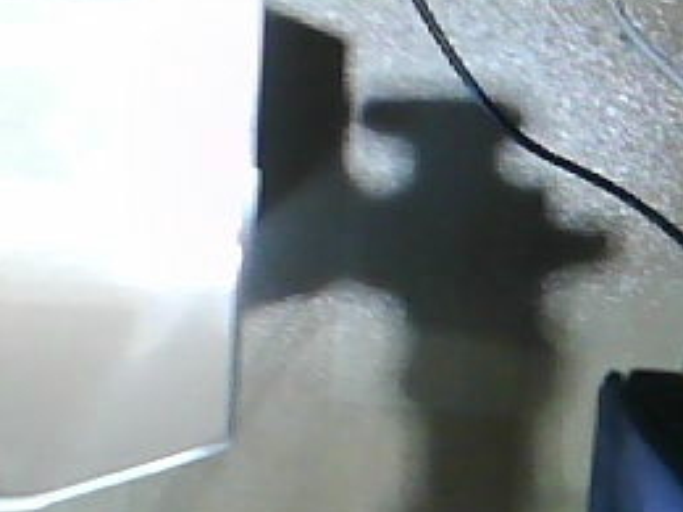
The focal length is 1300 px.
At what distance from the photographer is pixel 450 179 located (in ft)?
2.716

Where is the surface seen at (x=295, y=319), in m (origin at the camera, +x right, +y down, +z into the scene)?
(-0.029, 0.040, 0.823)

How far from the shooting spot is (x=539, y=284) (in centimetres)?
83.1

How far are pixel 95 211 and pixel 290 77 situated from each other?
0.150 m

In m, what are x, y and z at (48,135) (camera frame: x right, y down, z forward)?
(-0.186, -0.077, 0.816)

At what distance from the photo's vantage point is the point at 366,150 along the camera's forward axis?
32.45 inches

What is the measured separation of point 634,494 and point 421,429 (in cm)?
73.8

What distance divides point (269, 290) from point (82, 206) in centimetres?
13.0

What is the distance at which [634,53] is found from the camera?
2.680 ft

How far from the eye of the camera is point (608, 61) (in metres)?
0.820

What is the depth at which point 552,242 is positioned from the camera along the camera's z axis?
32.59 inches

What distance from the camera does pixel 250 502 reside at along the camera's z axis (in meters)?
0.853

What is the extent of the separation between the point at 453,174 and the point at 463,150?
0.054 ft

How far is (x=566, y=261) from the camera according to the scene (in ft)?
2.722

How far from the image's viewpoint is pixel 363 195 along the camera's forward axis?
2.714 ft

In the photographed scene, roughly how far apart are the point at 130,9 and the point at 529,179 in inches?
10.67

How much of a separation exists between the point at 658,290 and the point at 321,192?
21.8 centimetres

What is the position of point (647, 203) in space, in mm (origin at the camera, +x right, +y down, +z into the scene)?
(192, -34, 825)
